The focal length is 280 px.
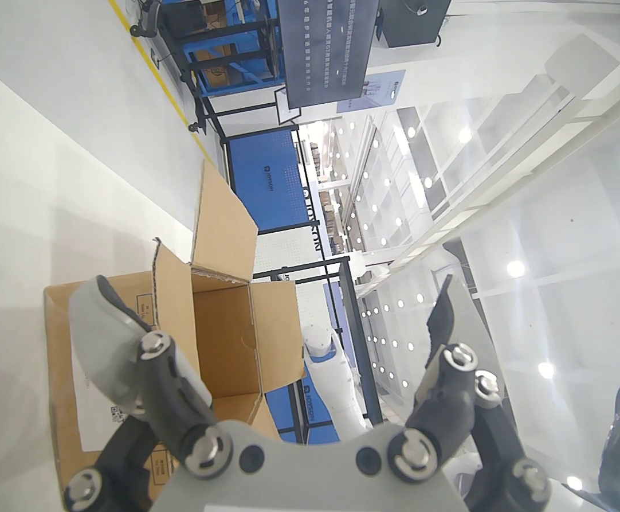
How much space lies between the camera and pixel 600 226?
12.004 ft

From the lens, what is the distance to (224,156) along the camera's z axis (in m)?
3.761

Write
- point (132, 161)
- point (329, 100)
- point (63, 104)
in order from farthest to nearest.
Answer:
point (329, 100)
point (132, 161)
point (63, 104)

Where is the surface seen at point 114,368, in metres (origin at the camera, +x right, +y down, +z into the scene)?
(-0.059, 0.034, 0.079)

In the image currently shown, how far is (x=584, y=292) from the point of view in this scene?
3.774 m

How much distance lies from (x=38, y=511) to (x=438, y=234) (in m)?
6.164

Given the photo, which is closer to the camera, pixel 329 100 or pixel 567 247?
pixel 329 100

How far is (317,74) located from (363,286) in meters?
4.493

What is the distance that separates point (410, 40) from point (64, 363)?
3.961 meters

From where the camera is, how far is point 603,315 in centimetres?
358.0

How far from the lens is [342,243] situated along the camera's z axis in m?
5.831

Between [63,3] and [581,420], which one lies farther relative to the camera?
[581,420]

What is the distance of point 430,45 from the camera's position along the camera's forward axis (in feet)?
10.473

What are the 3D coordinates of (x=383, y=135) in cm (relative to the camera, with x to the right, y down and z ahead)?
(148.6, -242.8, 557.1)

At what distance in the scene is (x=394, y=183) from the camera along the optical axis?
227.88 inches

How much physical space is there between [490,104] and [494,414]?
5.521 m

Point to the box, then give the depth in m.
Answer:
[225,314], 0.562 m

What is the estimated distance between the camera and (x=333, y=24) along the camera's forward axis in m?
2.186
